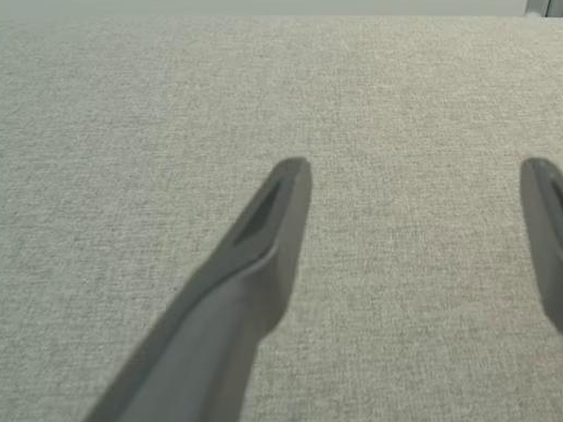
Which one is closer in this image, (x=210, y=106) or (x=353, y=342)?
(x=353, y=342)

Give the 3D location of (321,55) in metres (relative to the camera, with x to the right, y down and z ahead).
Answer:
(0.024, -0.094, 0.313)

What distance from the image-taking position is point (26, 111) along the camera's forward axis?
0.960 feet

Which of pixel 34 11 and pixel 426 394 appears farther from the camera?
pixel 34 11

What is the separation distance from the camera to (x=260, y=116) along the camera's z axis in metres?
0.27

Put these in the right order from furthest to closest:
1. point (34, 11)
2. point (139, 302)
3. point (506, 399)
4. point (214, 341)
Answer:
1. point (34, 11)
2. point (139, 302)
3. point (506, 399)
4. point (214, 341)

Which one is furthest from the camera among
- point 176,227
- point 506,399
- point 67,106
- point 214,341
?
point 67,106

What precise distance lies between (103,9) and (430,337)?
0.64 m

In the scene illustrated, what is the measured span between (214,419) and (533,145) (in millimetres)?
211

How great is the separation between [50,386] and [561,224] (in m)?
0.16

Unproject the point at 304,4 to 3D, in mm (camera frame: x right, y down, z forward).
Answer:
(27, -259, 647)

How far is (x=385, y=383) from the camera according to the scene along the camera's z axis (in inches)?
6.52

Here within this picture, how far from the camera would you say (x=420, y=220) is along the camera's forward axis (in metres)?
0.21

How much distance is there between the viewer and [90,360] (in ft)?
0.61

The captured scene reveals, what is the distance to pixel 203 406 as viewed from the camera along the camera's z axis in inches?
2.72

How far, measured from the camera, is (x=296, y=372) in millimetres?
172

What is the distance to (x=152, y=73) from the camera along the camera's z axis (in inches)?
12.26

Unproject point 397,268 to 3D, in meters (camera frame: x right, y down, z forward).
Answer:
(0.043, 0.021, 0.193)

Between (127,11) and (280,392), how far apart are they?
62.1 cm

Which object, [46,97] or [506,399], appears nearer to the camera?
[506,399]

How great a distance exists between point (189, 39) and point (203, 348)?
1.011ft

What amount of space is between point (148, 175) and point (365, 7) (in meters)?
0.49

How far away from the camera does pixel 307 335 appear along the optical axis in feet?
0.59
